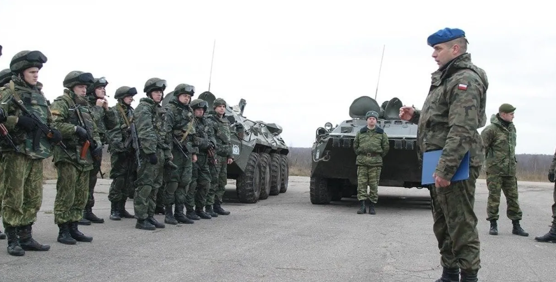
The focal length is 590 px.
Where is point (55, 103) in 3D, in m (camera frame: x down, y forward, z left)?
(-0.40, 6.36, 2.39)

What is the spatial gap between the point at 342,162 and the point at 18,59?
681cm

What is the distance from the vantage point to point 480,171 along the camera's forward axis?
432 centimetres

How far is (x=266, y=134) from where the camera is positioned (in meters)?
14.2

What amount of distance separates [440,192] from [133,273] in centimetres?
249

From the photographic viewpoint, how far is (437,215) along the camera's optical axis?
14.5 ft

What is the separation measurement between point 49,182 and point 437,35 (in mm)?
13055

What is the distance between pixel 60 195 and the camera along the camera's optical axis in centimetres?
627

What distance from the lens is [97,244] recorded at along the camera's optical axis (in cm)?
621

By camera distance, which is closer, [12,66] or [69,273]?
[69,273]

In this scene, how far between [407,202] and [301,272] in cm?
891

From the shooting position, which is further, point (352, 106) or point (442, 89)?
point (352, 106)

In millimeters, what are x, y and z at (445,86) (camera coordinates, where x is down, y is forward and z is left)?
(-399, 4304, -1218)

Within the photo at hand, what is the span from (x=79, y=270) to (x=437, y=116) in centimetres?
309

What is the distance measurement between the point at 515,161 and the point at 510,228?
1.26 metres

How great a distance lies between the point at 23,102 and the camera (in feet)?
18.5

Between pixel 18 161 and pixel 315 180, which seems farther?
pixel 315 180

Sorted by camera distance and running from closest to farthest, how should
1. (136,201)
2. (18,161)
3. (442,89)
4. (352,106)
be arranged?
(442,89)
(18,161)
(136,201)
(352,106)

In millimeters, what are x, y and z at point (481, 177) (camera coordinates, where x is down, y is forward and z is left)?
(1845, 29465, -10167)

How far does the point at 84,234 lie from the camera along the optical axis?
22.7 ft

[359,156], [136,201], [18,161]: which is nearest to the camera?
[18,161]

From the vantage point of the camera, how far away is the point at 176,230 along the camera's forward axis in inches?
298

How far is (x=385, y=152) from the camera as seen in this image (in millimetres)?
10536
